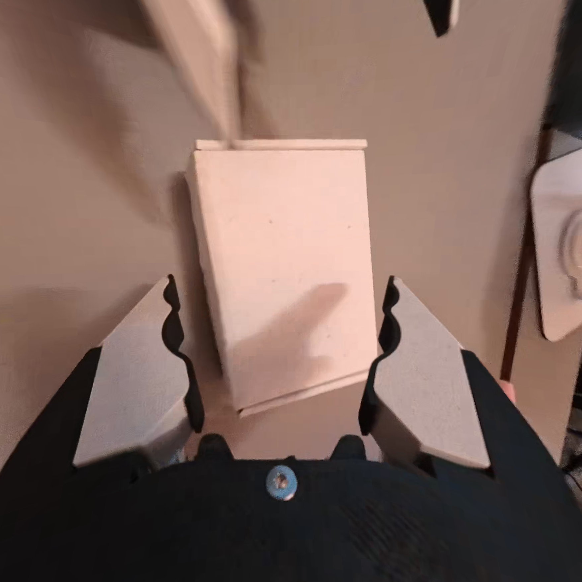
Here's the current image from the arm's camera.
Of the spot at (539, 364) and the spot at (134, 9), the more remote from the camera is the spot at (539, 364).
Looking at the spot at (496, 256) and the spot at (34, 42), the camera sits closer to the spot at (34, 42).
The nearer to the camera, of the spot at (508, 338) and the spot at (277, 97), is the spot at (277, 97).
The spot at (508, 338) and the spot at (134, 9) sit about 46 centimetres from each other.
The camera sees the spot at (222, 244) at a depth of 14 centimetres.
